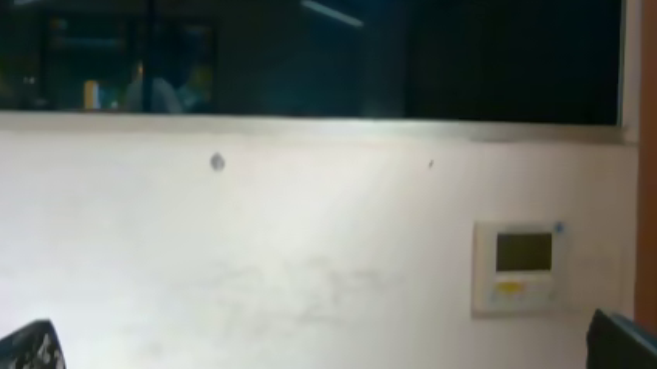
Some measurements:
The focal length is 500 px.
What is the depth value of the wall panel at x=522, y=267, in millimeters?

around 683mm

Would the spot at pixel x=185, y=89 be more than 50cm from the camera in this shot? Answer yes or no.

yes

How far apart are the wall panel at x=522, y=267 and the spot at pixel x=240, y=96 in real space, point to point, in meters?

around 0.43m

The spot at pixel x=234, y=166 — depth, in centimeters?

around 62cm

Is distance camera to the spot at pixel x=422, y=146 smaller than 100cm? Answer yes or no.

yes

